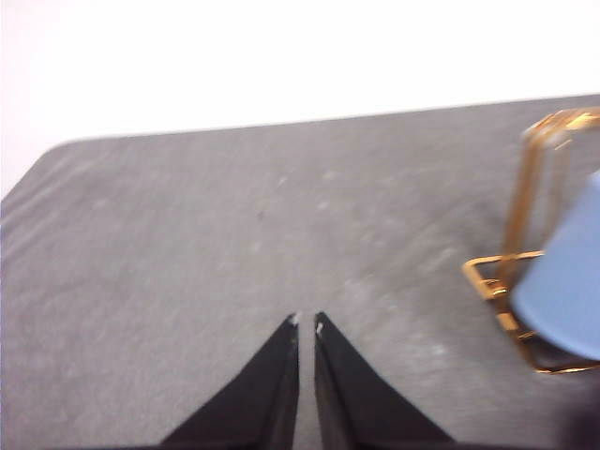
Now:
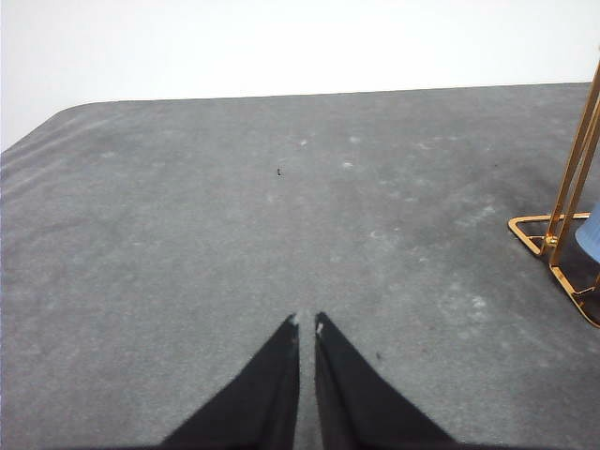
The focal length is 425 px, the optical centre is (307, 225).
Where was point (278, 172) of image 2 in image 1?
[261, 216]
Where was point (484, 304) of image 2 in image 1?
[443, 351]
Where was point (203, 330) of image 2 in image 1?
[207, 390]
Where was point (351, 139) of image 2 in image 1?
[326, 175]
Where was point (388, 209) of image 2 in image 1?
[361, 254]
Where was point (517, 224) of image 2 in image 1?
[473, 266]
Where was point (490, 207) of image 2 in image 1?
[450, 249]
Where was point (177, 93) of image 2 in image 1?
[159, 126]
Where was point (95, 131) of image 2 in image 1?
[83, 174]
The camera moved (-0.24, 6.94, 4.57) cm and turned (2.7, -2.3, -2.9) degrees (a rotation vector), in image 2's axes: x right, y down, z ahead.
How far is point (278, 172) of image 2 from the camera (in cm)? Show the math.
Match in image 1: (261, 216)
Lens distortion: small
Corrected for the turn = (261, 216) rotated by (-2.7, 2.3, 2.9) degrees = (278, 234)
Parallax in y = 234 − 172 = 62 px
Pixels from centre = 234 − 225 = 9 px
Depth = (focal length × move down − pixels from centre × move ahead) ÷ parallax = (425 × 6.94 − 9 × 4.57) ÷ 62 = (2949.5 − 41.13) ÷ 62 = 2908.37 ÷ 62 = 46.9 cm
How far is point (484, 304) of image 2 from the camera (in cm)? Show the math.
Match in image 1: (443, 351)
Lens distortion: small
Corrected for the turn = (443, 351) rotated by (-2.7, 2.3, 2.9) degrees = (457, 382)
Parallax in y = 382 − 304 = 78 px
Pixels from centre = 382 − 225 = 157 px
Depth = (focal length × move down − pixels from centre × move ahead) ÷ parallax = (425 × 6.94 − 157 × 4.57) ÷ 78 = (2949.5 − 717.49) ÷ 78 = 2232.01 ÷ 78 = 28.6 cm
